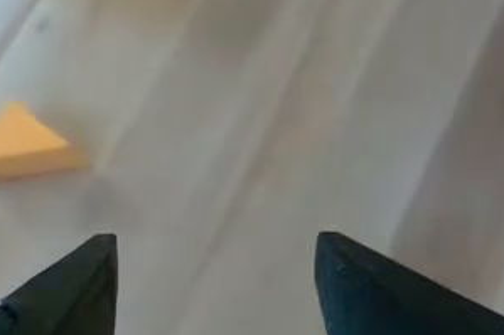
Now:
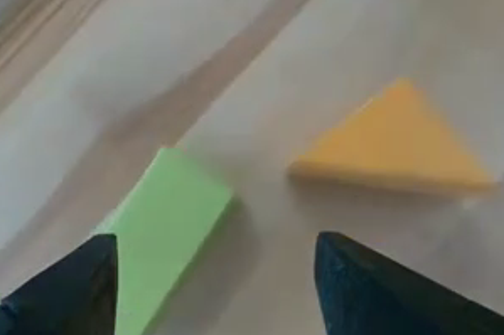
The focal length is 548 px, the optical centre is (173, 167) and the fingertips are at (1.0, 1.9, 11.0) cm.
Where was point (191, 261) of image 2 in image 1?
out of view
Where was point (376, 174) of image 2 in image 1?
[5, 157]
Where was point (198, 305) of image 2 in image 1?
out of view
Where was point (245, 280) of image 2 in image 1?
out of view
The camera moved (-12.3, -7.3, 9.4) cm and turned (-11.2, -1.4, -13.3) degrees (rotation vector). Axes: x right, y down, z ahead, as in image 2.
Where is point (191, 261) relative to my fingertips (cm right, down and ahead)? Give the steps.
In image 1: out of view, so can't triangulate
Depth ≈ 17.9 cm
Right of the camera = (x − centre x) × depth / focal length = (191 − 173) × 17.9 / 548 = 0.6 cm
Down from the camera = (y − centre y) × depth / focal length = (261 − 167) × 17.9 / 548 = 3.1 cm
From the fingertips = (right, down, depth) − fingertips = (0.6, 3.1, 17.9) − (1.0, 1.9, 11.0) = (-0.4, 1.2, 6.9) cm
Between the fingers? no
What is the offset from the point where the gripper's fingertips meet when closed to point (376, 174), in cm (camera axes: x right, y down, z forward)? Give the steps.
In image 1: (5, 157)
Lens distortion: small
Corrected for the turn = (5, 157) rotated by (11.2, 1.4, 13.3) degrees = (34, 11)
Shift in x = 34 − 376 = -342 px
Pixels from centre = 34 − 173 = -139 px
Depth = (focal length × move right − pixels from centre × move ahead) / shift = (548 × (-12.3) − (-139) × 9.4) / (-342) = (-6740.4 − (-1306.6)) / (-342) = -5433.8 / (-342) = 15.9 cm
Right of the camera = (x − centre x) × depth / focal length = (376 − 173) × 15.9 / 548 = 5.9 cm
Down from the camera = (y − centre y) × depth / focal length = (174 − 167) × 15.9 / 548 = 0.2 cm
From the fingertips = (right, down, depth) − fingertips = (5.9, 0.2, 15.9) − (1.0, 1.9, 11.0) = (4.9, -1.7, 4.9) cm
Between the fingers? no
